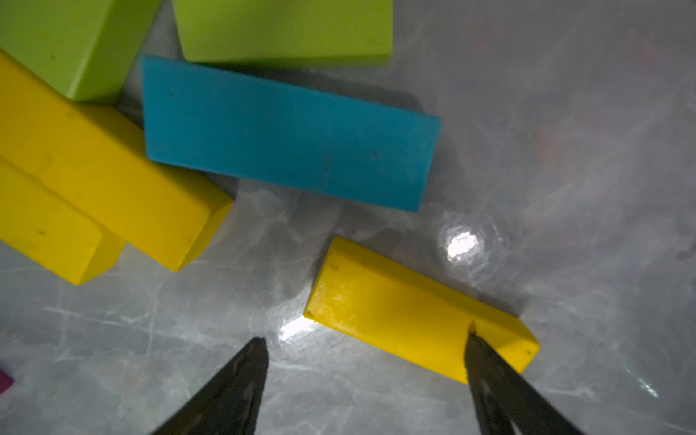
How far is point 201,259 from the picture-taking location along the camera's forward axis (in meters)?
0.104

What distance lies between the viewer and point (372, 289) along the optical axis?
0.300 ft

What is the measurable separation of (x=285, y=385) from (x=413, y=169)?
0.118m

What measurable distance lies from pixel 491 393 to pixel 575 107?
9.3 centimetres

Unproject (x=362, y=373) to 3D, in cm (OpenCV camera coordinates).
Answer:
(0.3, 7.3, 11.9)

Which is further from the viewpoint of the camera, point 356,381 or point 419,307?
point 356,381

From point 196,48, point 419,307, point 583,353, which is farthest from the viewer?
point 583,353

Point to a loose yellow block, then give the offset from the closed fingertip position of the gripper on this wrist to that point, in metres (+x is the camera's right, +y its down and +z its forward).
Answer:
(414,320), offset (0.022, -0.012, 0.000)

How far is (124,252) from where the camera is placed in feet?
0.340

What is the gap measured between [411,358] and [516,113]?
9.4cm

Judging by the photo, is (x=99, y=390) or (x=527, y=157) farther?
(x=99, y=390)

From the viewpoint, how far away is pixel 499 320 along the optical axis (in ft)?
0.326

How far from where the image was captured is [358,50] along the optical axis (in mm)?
69

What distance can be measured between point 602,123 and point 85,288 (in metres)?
0.217

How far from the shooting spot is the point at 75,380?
0.411ft

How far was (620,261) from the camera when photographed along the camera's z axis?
0.329ft

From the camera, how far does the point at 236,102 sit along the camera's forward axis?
0.075 meters

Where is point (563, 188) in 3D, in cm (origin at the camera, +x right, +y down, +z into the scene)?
(7.8, -0.9, 9.2)
